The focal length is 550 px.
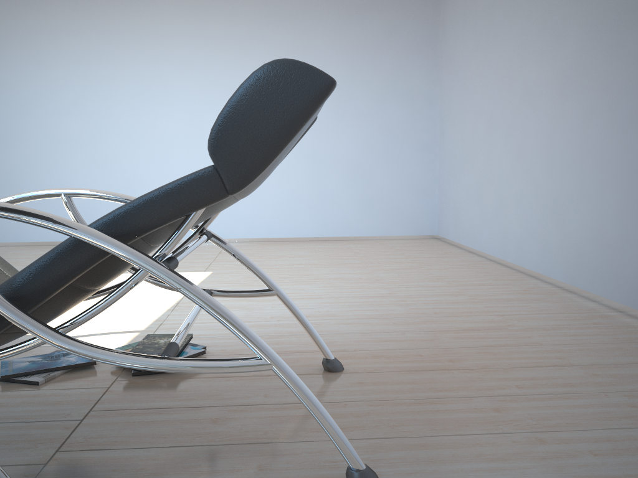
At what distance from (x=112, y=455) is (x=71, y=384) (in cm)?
59

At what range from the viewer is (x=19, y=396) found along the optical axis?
1.80m

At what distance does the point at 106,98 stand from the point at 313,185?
92.5 inches

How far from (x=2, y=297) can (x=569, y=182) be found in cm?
308

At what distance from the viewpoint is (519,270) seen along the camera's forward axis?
4.03 m

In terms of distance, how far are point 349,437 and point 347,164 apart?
15.5ft

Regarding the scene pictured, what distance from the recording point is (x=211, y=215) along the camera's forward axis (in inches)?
56.3

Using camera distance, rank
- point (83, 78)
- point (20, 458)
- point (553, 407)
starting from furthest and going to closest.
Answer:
1. point (83, 78)
2. point (553, 407)
3. point (20, 458)

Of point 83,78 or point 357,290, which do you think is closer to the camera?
point 357,290

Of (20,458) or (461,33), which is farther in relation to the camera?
(461,33)

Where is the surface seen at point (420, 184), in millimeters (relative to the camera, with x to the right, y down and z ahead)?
(1116, -601, 6089)

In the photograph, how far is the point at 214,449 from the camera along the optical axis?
4.70 feet

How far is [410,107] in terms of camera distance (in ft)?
19.6

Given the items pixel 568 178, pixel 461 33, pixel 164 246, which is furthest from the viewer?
pixel 461 33

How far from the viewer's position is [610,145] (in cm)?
289

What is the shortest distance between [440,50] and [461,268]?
9.37 ft

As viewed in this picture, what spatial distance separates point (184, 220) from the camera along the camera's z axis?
1223 millimetres

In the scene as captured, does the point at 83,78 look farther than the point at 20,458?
Yes

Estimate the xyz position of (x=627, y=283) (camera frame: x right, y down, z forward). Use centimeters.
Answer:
(154, 22, 277)

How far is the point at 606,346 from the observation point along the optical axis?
2.25 m

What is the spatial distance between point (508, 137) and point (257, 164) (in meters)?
3.44

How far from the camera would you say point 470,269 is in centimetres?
412

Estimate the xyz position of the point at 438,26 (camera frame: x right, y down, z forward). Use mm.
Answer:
(1276, -2276, 5911)
